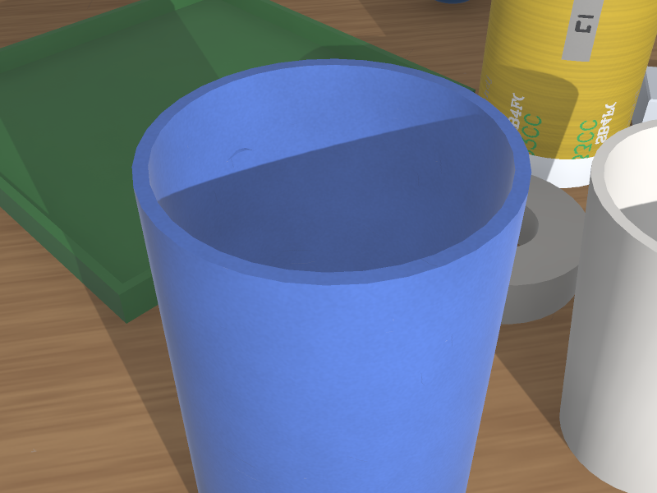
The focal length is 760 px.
### How far does the camera sit from the mug at (332, 339), in cm?
In camera coordinates, the mug at (332, 339) has a depth of 12.7 cm.

### Tell me which of point (255, 228) and point (144, 123) sits nearer to the lens.
Looking at point (255, 228) and point (144, 123), the camera sits closer to point (255, 228).

### I'm trying to figure out how much farther back point (221, 42) is than point (560, 355). Any idea, in cm?
Point (221, 42) is more remote from the camera than point (560, 355) by 17.4 cm.

### Depth order question: does point (324, 462) come after point (28, 3) going away from the camera?
no

### Along the viewing direction, how far away is point (450, 321), in cm?
The depth at point (450, 321) is 13.3 cm.

